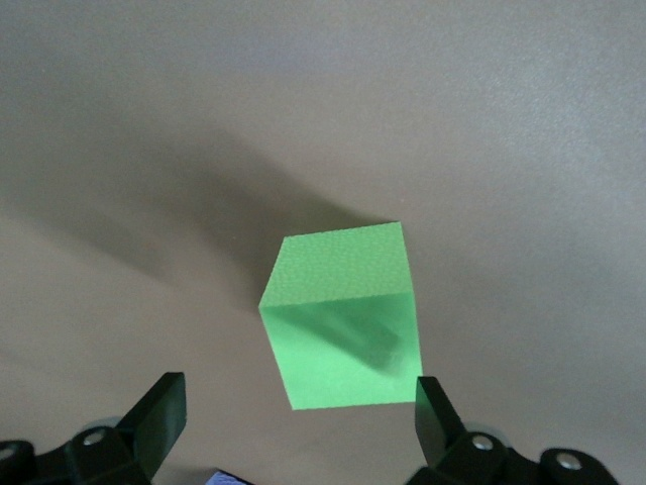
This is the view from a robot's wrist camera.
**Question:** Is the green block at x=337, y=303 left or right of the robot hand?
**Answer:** right

